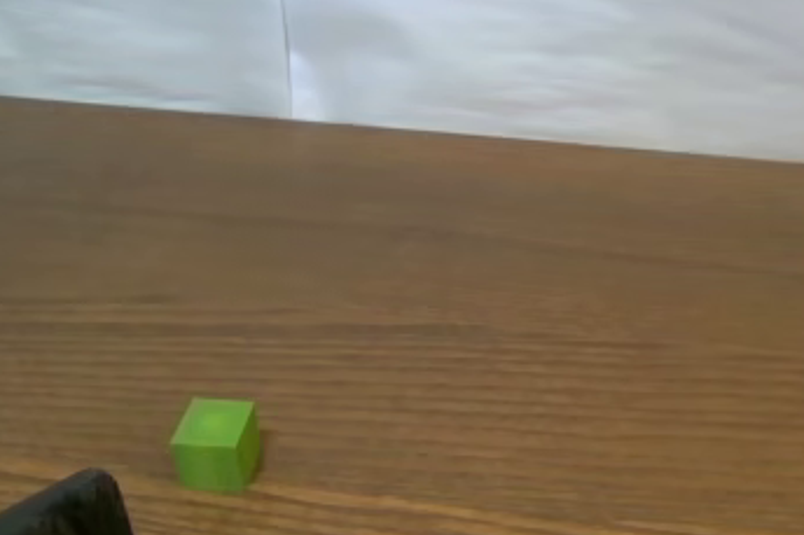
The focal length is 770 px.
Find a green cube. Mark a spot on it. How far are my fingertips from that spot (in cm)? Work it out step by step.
Where the fingertips would meet: pixel (501, 519), depth ≈ 9.9 cm
Green cube: pixel (213, 442), depth ≈ 30.5 cm
Forward = object depth − fingertip depth = 30.5 − 9.9 = 20.6 cm
Right of the fingertips ≈ -11.4 cm
Down from the fingertips ≈ 3.3 cm
Total distance = √(forward² + right² + down²) = √(20.6² + (-11.4)² + 3.3²) = 23.8 cm
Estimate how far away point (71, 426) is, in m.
0.341
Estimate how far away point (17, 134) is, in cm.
59.3
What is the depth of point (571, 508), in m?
0.318
